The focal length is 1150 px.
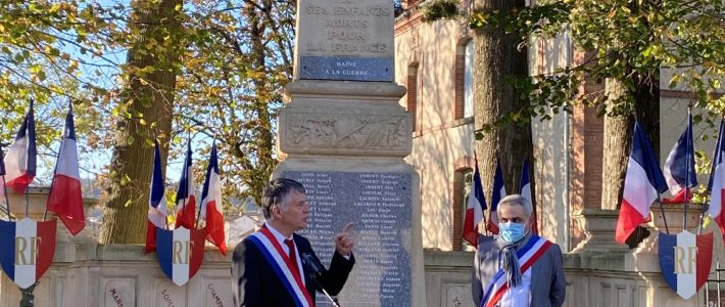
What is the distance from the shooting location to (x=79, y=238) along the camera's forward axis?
38.6 ft

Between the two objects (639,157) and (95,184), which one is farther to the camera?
(95,184)

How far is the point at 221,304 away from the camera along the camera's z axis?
39.4 feet

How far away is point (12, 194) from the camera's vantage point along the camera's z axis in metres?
11.2

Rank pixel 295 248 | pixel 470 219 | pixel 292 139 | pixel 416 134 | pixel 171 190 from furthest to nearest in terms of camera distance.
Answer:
pixel 416 134
pixel 171 190
pixel 470 219
pixel 292 139
pixel 295 248

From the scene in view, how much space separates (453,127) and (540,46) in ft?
18.8

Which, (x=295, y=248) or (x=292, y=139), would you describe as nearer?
(x=295, y=248)

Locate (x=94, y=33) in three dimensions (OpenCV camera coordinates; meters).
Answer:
(-3.60, -1.61, 15.46)

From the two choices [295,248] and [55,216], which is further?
[55,216]

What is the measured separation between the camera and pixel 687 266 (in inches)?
449

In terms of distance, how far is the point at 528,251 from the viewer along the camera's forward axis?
305 inches

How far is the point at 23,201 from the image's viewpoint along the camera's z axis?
1112 cm

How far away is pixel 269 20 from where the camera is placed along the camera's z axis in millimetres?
24984

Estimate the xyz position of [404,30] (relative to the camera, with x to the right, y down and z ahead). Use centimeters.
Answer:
(142, -413, 3862)

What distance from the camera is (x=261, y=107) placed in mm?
23828

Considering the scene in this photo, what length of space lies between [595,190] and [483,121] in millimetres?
10841

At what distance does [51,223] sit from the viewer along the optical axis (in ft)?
35.9

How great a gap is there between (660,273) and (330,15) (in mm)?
4221

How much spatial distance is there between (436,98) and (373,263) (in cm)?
2602

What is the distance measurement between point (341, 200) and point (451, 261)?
2.63 m

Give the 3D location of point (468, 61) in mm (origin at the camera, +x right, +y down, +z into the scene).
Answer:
(3088, -2670, 33594)

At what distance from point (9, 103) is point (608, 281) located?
329 inches

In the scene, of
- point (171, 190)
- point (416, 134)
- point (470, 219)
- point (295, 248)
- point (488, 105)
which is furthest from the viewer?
point (416, 134)
